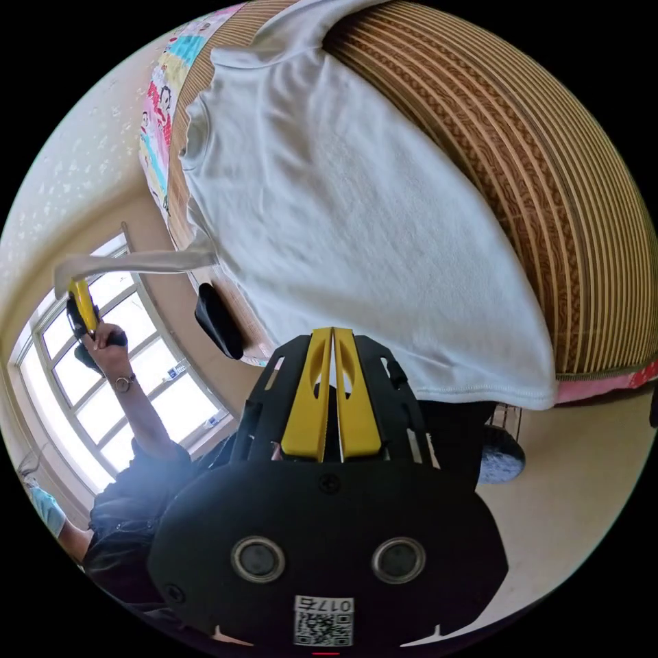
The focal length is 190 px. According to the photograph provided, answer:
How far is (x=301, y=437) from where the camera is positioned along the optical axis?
62 mm

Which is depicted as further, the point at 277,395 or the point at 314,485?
the point at 277,395

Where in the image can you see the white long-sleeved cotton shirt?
(357, 205)

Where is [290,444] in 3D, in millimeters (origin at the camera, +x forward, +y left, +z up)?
(60, 13, -37)

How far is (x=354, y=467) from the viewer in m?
0.048

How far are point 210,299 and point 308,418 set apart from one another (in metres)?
0.638

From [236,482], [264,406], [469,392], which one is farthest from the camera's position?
[469,392]

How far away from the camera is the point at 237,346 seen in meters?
0.665

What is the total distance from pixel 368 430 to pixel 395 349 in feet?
0.493

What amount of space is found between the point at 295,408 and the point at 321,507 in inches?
1.54

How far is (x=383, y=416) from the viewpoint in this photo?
2.70 inches

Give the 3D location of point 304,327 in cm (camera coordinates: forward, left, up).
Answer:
(31.4, 3.9, 1.5)

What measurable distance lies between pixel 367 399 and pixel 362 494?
39 millimetres

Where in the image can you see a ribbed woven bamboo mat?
(568,205)

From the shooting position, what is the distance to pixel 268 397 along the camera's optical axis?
7.6cm

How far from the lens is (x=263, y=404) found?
7.3 cm

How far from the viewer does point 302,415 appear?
2.74 inches

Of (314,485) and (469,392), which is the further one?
(469,392)

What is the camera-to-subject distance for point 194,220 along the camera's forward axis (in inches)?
13.20
